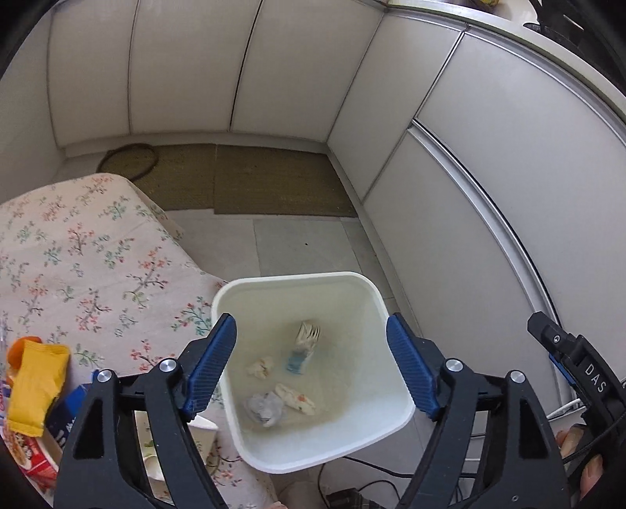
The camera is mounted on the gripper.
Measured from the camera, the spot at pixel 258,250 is 64.3 centimetres away.
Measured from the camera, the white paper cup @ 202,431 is 14.6 centimetres away.
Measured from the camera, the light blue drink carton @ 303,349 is 42.7 centimetres away.
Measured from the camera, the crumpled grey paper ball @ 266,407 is 36.2 centimetres away.
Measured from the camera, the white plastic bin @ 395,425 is 22.7 centimetres away.
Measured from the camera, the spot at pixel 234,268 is 58.8 centimetres away.
